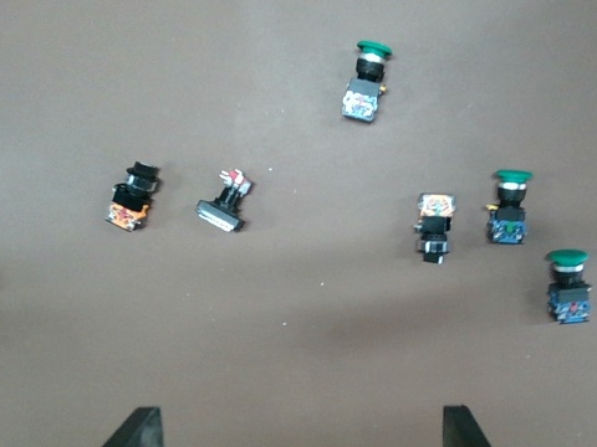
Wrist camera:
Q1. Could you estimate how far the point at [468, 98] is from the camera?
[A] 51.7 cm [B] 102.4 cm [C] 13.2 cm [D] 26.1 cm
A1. [A] 51.7 cm

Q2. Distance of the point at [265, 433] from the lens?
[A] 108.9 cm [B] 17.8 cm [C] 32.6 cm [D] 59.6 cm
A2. [D] 59.6 cm

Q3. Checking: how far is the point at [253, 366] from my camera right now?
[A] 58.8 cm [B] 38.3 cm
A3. [A] 58.8 cm

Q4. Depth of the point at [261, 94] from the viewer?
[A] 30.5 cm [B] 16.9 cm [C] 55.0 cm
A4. [C] 55.0 cm

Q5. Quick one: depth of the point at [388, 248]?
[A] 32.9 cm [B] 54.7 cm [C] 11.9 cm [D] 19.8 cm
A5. [B] 54.7 cm

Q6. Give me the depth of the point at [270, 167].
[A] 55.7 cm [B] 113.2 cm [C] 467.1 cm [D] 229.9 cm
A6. [A] 55.7 cm

